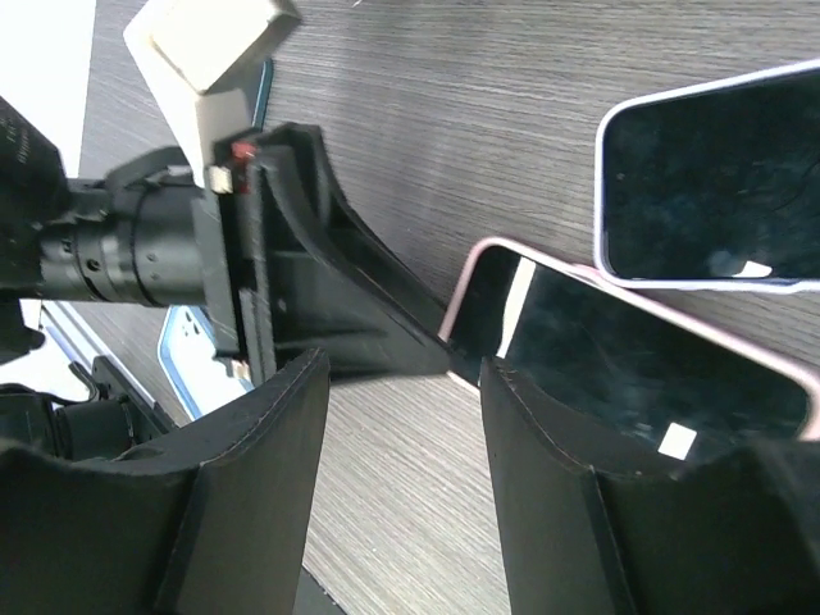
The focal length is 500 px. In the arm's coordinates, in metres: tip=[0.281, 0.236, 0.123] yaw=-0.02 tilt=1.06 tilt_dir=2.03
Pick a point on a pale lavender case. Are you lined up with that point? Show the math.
Pale lavender case: at (711, 180)
Where the gripper would land if lowered vertically: (542, 349)
Gap right in the image: about 0.067 m
Gap up in the image: about 0.065 m
Image right, in the arm's axes = (cos(yaw), sin(yaw)) = (cos(-0.02), sin(-0.02)) = (1.000, -0.020)
Image up, in the arm's axes = (-sin(yaw), cos(yaw)) = (0.020, 1.000)
Move = gap right * image right + gap up * image up = 0.067 * (1.000, -0.020) + 0.065 * (0.020, 1.000) = (0.068, 0.064) m
Target = tip + move = (0.281, 0.236) + (0.068, 0.064) = (0.349, 0.300) m
Length of the move = sqrt(0.068^2 + 0.064^2) = 0.093 m
Lined up (within 0.02 m)? 0.093 >= 0.02, so no
